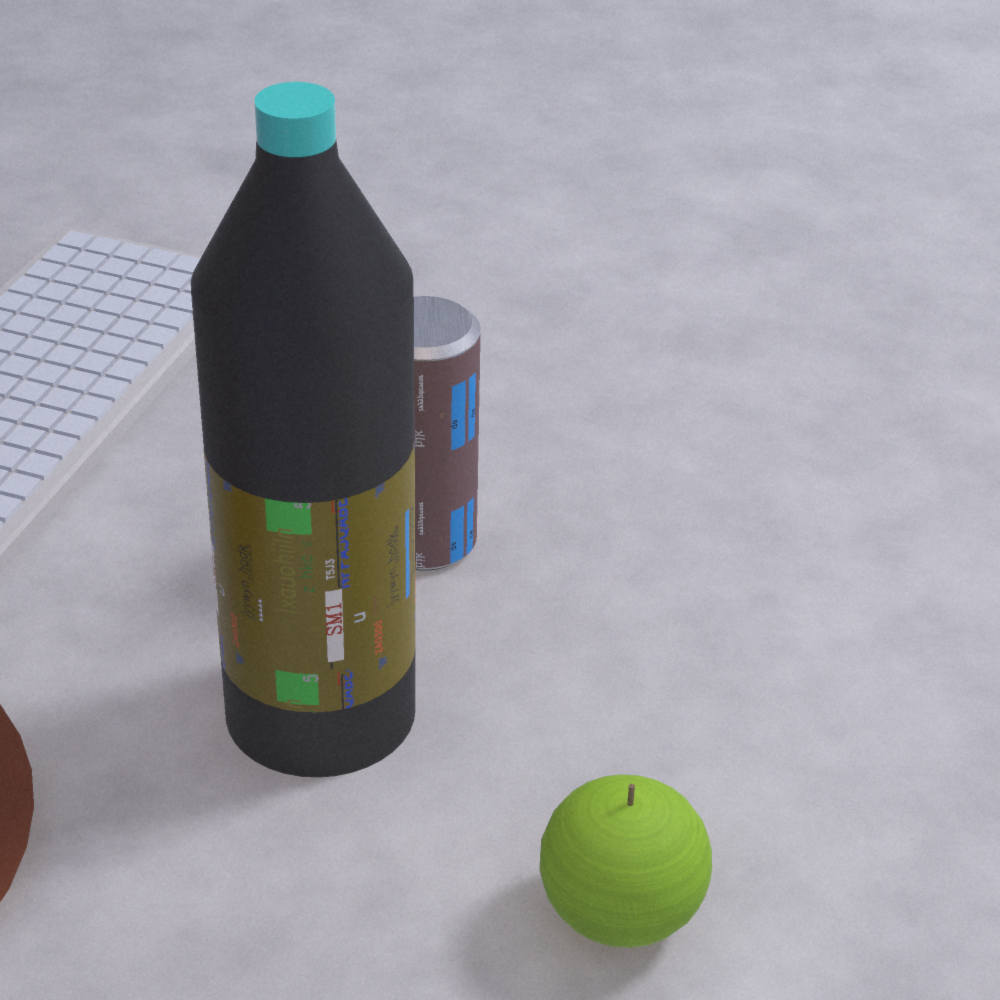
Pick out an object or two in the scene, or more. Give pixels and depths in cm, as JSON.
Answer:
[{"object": "bottle", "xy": [309, 452], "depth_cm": 82.3}]

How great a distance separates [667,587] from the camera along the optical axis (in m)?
1.04

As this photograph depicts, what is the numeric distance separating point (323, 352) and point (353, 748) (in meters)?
0.21

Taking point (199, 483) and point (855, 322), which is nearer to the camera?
point (199, 483)

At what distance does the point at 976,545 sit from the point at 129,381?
1.524 ft

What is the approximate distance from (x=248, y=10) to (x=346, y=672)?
814 millimetres

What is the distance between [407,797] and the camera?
924 millimetres

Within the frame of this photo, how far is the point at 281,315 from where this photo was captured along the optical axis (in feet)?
2.59

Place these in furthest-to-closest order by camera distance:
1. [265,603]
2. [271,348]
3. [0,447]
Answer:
1. [0,447]
2. [265,603]
3. [271,348]

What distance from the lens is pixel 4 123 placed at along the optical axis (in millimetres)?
1418

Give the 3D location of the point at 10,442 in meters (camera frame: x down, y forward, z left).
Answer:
(-0.030, 1.099, 0.258)

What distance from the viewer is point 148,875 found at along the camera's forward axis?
88.4 cm

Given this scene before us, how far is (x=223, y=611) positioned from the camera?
902 mm

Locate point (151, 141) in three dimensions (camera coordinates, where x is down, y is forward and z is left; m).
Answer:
(-0.241, 1.402, 0.234)

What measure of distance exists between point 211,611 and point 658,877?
30.1 cm

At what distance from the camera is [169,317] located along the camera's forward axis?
1.20 metres

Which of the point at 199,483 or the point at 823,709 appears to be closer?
the point at 823,709

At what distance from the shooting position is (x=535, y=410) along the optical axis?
45.75 inches
